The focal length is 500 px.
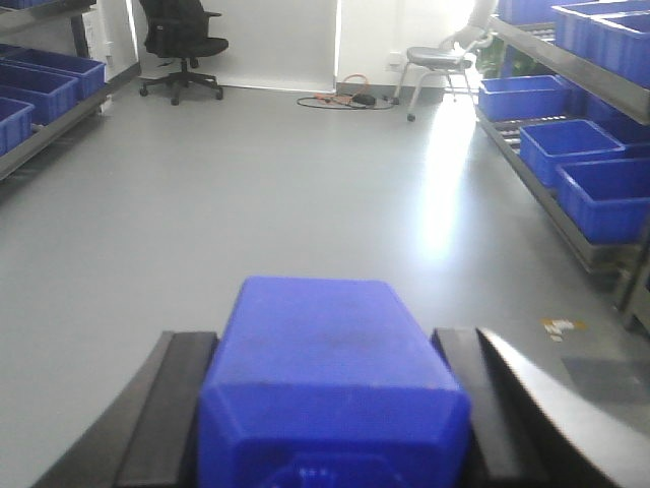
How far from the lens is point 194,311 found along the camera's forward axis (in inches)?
65.66

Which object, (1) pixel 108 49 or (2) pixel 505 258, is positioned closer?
(2) pixel 505 258

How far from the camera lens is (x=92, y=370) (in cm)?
142.8

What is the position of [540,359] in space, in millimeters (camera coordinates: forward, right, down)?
(1541, 658, 406)

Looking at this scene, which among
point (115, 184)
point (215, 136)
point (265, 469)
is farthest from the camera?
point (215, 136)

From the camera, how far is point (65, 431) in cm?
124.9

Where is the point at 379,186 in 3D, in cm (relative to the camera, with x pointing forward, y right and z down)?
(260.6, 28.4, -20.6)

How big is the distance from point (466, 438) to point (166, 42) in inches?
154.05

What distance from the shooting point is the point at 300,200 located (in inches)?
95.64

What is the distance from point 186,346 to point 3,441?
4.696 feet

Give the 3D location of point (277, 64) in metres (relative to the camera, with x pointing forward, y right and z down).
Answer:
(4.057, -0.376, -1.301)

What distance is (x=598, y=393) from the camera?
142.5 centimetres

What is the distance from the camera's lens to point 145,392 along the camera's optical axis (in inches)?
3.43

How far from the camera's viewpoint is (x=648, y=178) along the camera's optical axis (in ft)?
6.300

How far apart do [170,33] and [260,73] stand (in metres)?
0.791

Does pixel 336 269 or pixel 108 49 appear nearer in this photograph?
pixel 336 269

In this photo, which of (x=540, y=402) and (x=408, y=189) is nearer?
(x=540, y=402)

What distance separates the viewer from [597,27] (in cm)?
179.4

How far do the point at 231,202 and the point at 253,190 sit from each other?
0.171 metres

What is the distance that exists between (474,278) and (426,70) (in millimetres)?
2431

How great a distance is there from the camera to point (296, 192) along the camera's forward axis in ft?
8.221

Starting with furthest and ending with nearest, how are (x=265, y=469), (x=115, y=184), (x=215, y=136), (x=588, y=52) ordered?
1. (x=215, y=136)
2. (x=115, y=184)
3. (x=588, y=52)
4. (x=265, y=469)
